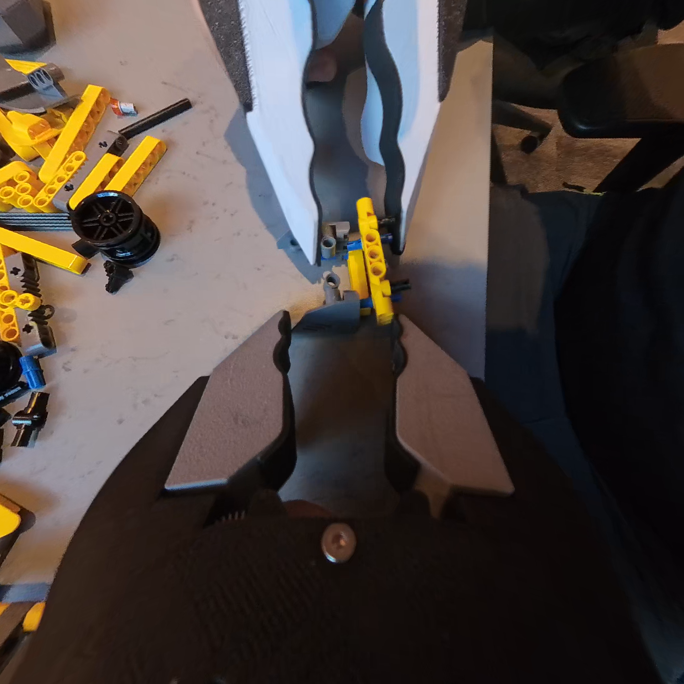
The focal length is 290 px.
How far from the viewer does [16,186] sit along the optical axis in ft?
0.515

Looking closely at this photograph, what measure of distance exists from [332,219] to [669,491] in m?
0.303

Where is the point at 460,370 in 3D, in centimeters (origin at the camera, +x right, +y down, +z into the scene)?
(3.9, 0.9, 9.5)

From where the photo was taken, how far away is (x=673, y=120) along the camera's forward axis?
257 mm

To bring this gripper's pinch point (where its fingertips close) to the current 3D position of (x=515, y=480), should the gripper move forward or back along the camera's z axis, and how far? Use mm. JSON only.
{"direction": "back", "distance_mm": 89}

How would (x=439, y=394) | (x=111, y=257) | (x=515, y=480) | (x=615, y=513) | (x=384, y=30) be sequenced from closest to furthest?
(x=515, y=480) < (x=439, y=394) < (x=384, y=30) < (x=111, y=257) < (x=615, y=513)

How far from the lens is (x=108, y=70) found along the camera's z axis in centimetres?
18.6

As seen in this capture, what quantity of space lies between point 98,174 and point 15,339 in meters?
0.097

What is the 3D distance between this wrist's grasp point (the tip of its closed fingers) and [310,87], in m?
0.164

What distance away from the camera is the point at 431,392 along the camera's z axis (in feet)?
0.284

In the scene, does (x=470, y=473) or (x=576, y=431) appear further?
(x=576, y=431)

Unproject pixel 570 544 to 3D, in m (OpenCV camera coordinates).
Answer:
(0.042, 0.038, 0.053)

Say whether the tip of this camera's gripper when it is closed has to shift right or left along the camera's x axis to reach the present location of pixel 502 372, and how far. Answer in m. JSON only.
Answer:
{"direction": "right", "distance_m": 0.151}

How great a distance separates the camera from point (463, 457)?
68mm

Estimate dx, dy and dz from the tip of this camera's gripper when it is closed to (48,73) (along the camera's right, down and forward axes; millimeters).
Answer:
(-163, -135, 8)

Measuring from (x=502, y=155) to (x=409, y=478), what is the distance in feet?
4.431

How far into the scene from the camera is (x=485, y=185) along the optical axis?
0.605ft

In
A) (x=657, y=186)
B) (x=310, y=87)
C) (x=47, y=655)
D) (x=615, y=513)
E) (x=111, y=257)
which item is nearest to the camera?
(x=47, y=655)

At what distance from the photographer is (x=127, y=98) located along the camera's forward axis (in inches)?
7.15

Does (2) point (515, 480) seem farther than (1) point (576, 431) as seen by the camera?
No

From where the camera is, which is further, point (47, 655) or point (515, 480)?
point (515, 480)

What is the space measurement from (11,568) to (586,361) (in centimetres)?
38.0

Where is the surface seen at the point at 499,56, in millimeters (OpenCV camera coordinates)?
(300, -544, 546)

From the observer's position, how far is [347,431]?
0.467 ft

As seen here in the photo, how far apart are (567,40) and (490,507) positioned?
2.678 feet

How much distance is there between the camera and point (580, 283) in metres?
0.265

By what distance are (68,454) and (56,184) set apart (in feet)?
0.467
